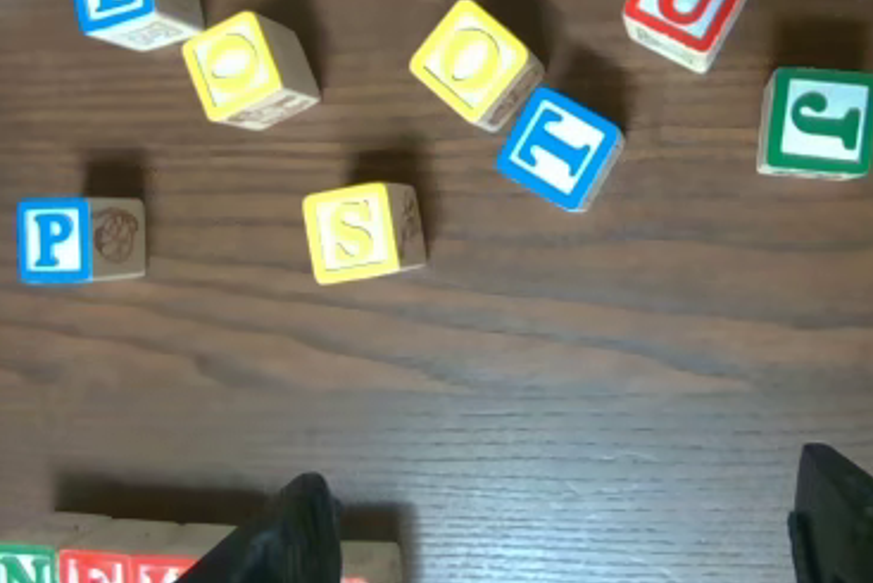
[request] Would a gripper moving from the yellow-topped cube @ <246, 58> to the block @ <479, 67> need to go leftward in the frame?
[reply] no
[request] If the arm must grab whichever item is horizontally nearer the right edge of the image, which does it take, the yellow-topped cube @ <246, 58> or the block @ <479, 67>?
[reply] the block
